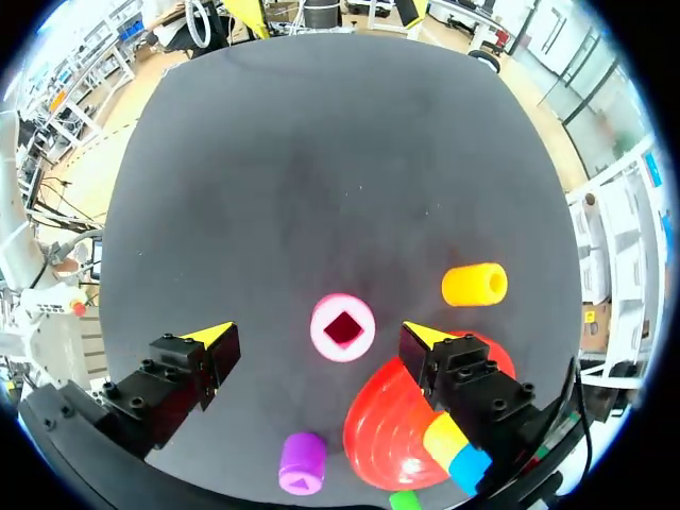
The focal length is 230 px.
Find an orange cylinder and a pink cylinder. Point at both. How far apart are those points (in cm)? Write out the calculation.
Orange cylinder: pixel (480, 284), depth: about 12.1 cm
Pink cylinder: pixel (343, 323), depth: about 11.1 cm
Difference in the image plane: about 9.3 cm
Depth difference = 12.1 - 11.1 = 1.0 cm
Straight-line distance = sqrt(difference in the image plane^2 + depth difference^2) = sqrt(9.3^2 + 1.0^2) = 9.4 cm
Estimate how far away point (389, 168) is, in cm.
18.5
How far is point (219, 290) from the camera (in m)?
0.16
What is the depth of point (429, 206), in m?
0.18
